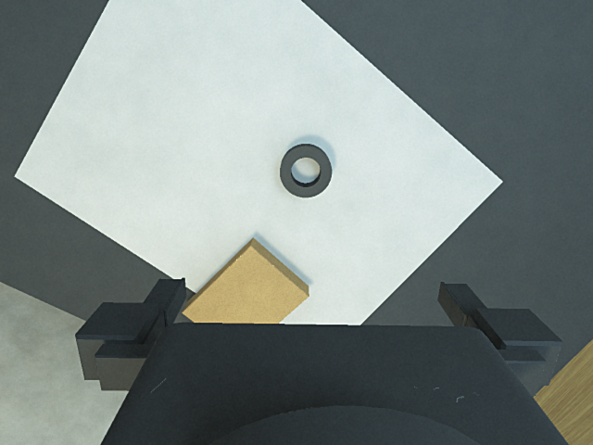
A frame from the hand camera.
In which lateral direction, left or right, does the box seen at (x=248, y=290) sit relative to the gripper?
left
What's the offset between my fingertips and the spot at (x=322, y=94), per axis of my own frame (centimeters)?
right by 2.2; up by 7.1; forward by 27.5
How far ahead along the tool axis is the roll of tape seen at (x=312, y=185) from the TCP (centimeters)?
25.5
How much approach distance remains between the fingertips and the box seen at (x=248, y=290) (centimeters)?
24.8
Say the move that gets the fingers lined up with the spot at (x=492, y=95). Give it in centimeters.
right by 19.9; up by 6.9
Tell me which way, left or right, the TCP should go for the spot at (x=286, y=209).
left
How far does the arm still need to advance before the fingertips are even with the spot at (x=492, y=95) (centimeters)?
27.3
